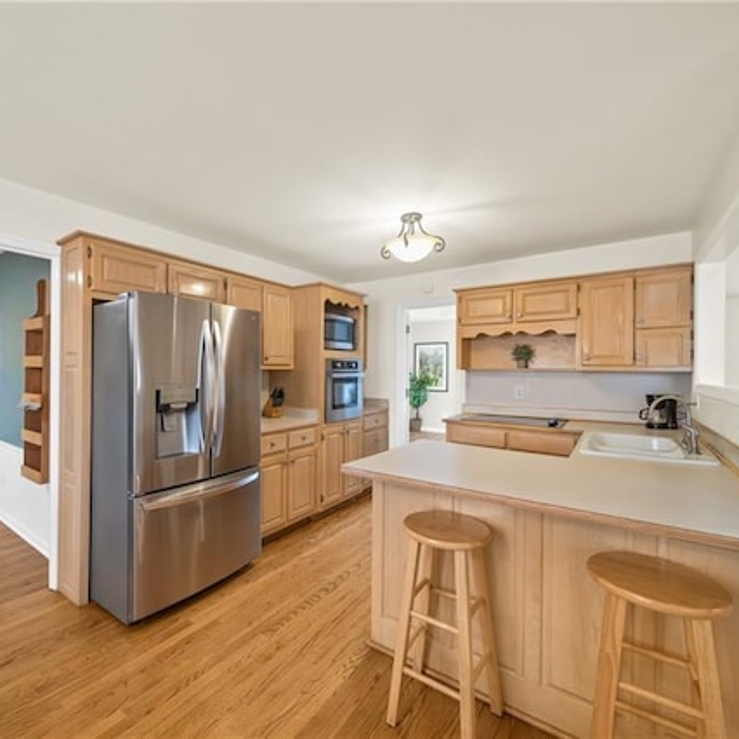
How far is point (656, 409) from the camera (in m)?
3.134
